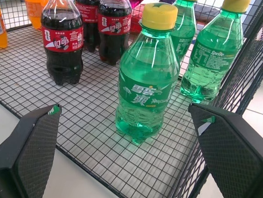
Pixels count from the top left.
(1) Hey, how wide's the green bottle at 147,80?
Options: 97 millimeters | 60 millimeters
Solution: 60 millimeters
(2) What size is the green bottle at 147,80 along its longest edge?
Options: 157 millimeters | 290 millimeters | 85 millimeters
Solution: 157 millimeters
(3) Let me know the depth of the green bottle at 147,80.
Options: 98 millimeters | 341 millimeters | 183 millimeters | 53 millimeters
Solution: 183 millimeters
